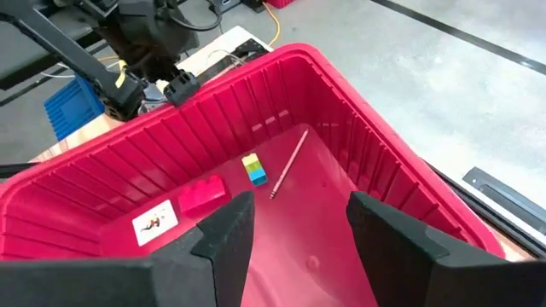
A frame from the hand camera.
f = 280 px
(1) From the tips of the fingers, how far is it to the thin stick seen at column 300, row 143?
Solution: 17.6 inches
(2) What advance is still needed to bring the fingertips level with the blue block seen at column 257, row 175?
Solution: 14.8 inches
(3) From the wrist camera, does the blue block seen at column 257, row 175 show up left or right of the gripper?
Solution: left
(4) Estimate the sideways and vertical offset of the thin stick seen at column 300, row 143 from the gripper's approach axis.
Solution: 1.3 inches to the right, then 4.7 inches down
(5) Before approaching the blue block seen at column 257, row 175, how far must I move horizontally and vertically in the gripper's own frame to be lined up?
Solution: 2.0 inches to the left, then 6.5 inches down
